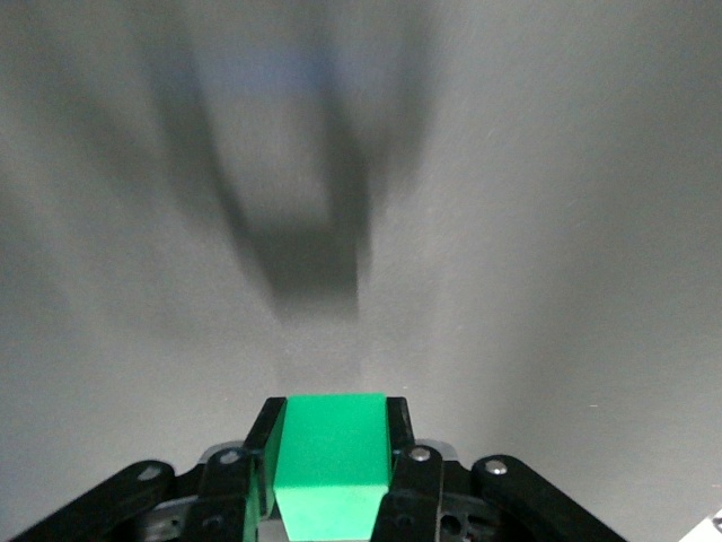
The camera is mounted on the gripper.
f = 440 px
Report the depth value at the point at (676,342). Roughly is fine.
Its depth is about 22 cm.

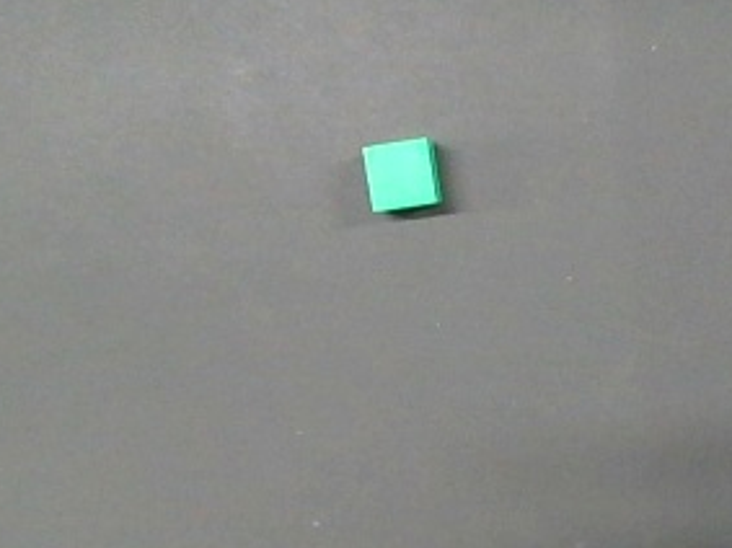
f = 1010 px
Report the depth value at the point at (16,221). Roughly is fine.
Its depth is about 62 cm.

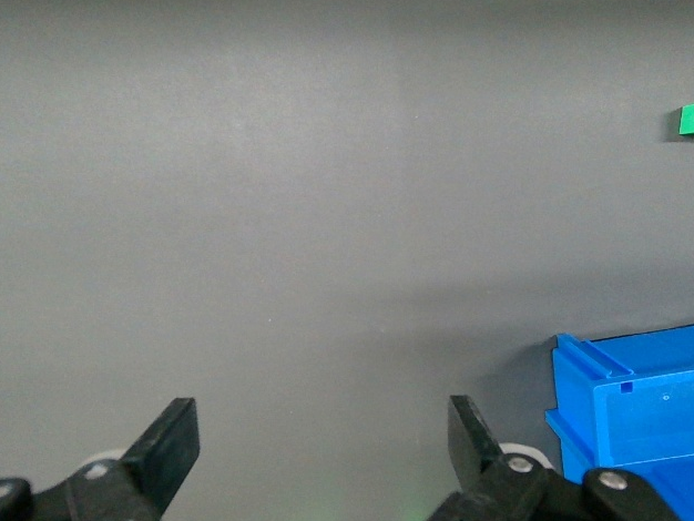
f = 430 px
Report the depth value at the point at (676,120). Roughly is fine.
Its depth is about 55 cm.

